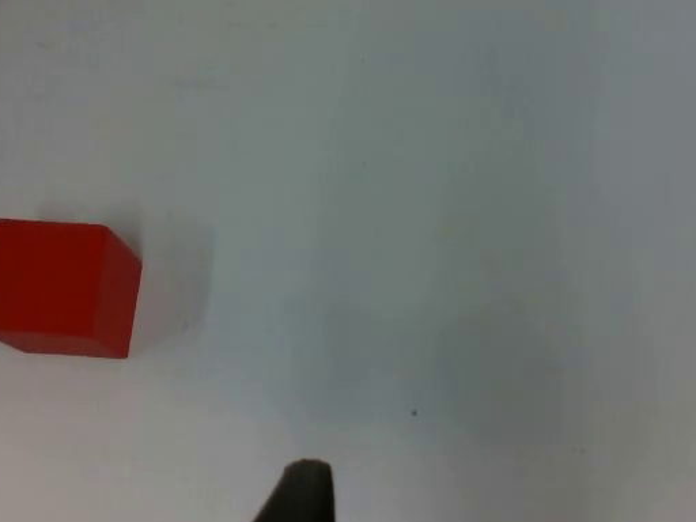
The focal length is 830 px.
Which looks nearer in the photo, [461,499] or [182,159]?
[461,499]

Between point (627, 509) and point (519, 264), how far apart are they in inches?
4.56

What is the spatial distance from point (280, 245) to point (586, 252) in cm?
14.2

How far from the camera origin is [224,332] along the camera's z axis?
380 mm

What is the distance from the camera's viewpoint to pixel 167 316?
384 millimetres

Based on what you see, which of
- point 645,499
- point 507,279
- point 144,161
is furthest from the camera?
point 144,161

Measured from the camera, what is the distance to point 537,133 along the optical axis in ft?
1.316

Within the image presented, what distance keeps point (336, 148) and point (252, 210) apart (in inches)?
2.00

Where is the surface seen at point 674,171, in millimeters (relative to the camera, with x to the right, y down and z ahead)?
(154, -42, 391)

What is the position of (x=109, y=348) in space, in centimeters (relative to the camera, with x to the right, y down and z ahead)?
(-10.2, 3.8, 35.8)

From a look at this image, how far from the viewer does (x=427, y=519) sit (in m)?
0.349

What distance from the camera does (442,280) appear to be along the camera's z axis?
38.1 cm

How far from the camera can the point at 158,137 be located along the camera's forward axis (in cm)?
41.3

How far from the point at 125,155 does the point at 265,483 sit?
0.173 m

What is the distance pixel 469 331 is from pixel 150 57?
21.2 cm

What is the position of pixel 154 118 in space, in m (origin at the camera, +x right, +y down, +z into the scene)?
(-0.095, -0.070, 0.416)

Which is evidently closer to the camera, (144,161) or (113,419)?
(113,419)

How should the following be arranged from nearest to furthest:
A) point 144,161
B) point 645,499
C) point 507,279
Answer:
1. point 645,499
2. point 507,279
3. point 144,161

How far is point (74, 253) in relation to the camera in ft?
1.128

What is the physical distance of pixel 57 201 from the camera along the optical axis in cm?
40.6

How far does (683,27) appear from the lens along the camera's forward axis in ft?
1.357

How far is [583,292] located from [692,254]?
0.174 feet

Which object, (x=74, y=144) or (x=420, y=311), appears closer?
(x=420, y=311)
